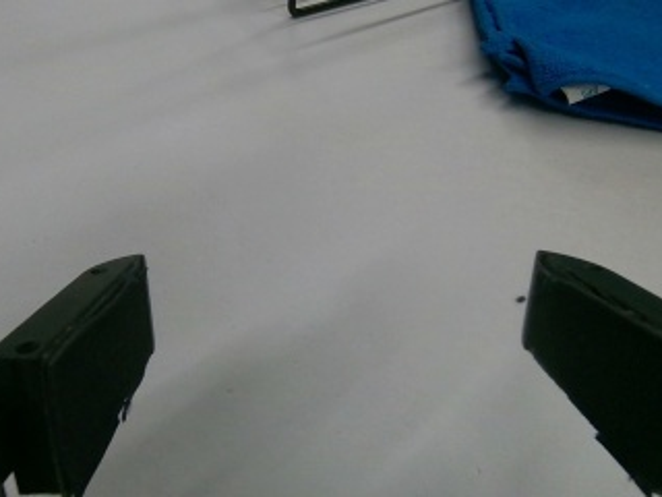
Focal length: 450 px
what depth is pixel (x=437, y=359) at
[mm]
Estimated at 145 mm.

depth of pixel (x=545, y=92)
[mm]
About 228 mm from the camera.

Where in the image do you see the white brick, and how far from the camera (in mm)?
This image doesn't seem to have a white brick in it.

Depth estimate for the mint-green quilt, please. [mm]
I can't see the mint-green quilt here.

